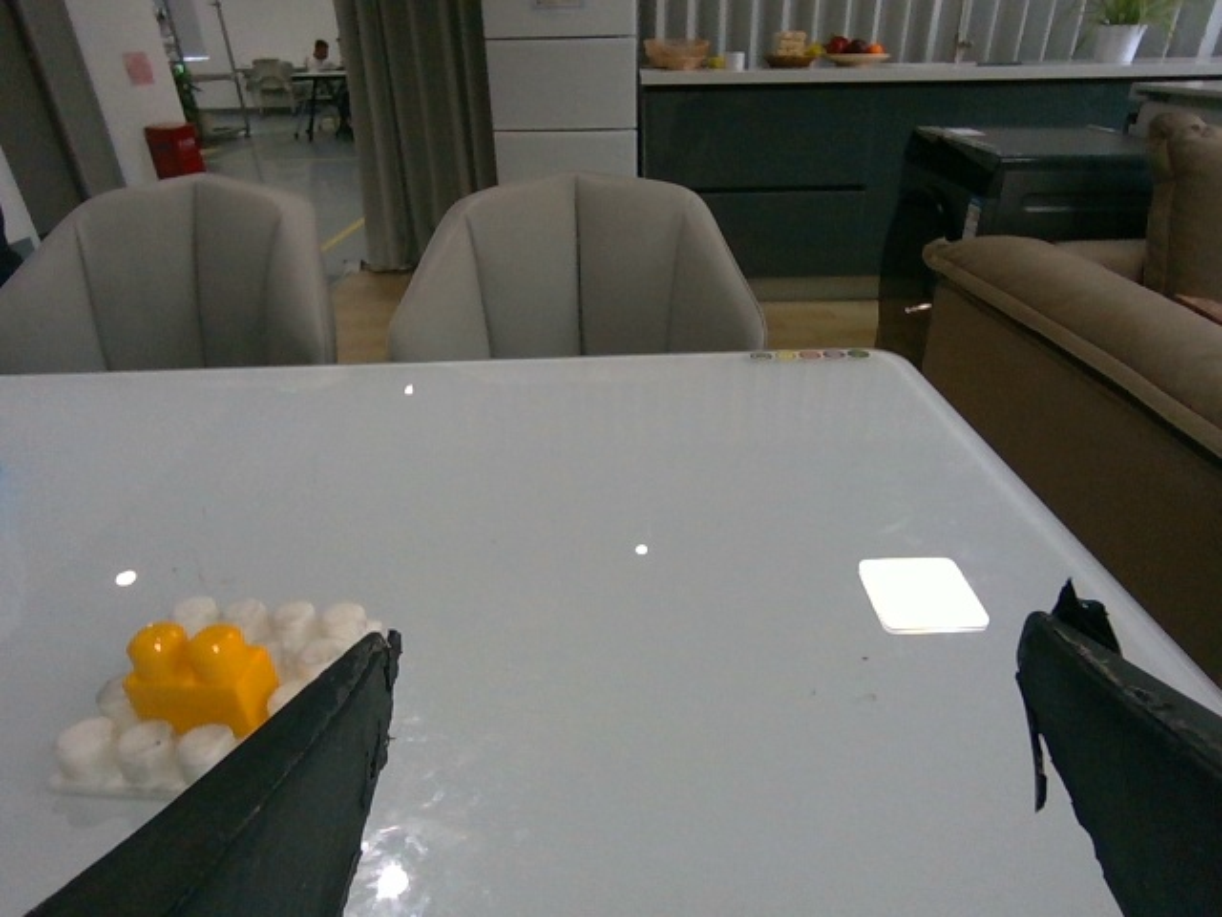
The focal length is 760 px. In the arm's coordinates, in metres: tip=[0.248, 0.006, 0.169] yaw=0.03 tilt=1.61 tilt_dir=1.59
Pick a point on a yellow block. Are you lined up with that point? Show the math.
Yellow block: pixel (191, 673)
Where the gripper would land if lowered vertically: below the picture
Offset right in the picture ≈ -0.228 m
Offset up in the picture ≈ 0.214 m
Picture right, in the arm's axes = (cos(yaw), sin(yaw)) = (cos(0.03), sin(0.03)) = (1.000, 0.030)
Picture up, in the arm's axes = (-sin(yaw), cos(yaw)) = (-0.030, 1.000)
Move = offset right * picture right + offset up * picture up = -0.228 * (1.000, 0.030) + 0.214 * (-0.030, 1.000) = (-0.234, 0.207) m
New position = tip + move = (0.248, 0.006) + (-0.234, 0.207) = (0.014, 0.213) m
Length of the move = sqrt((-0.234)^2 + 0.207^2) = 0.312 m
Lined up (within 0.02 m)? 0.312 >= 0.02, so no
